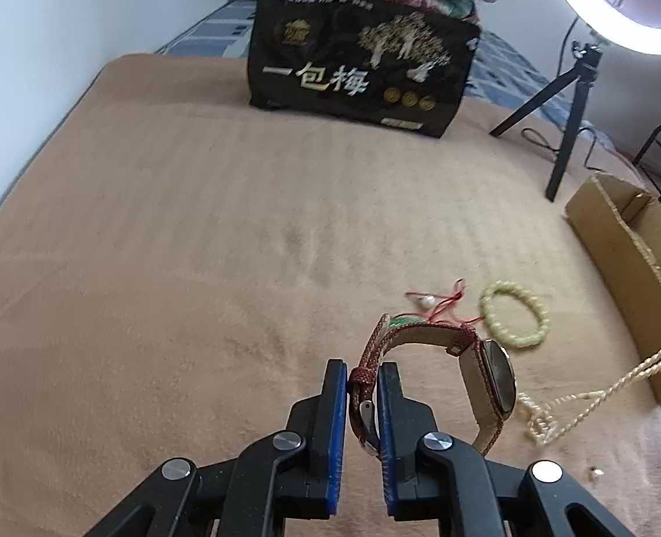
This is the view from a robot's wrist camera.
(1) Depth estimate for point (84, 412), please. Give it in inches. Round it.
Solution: I'd estimate 6 inches.
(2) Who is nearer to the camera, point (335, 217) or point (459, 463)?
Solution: The closer one is point (459, 463).
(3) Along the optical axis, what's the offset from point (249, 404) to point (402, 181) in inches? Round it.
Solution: 6 inches more distance.
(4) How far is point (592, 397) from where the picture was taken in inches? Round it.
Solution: 8 inches, roughly.
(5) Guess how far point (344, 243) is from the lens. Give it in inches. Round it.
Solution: Close to 10 inches.
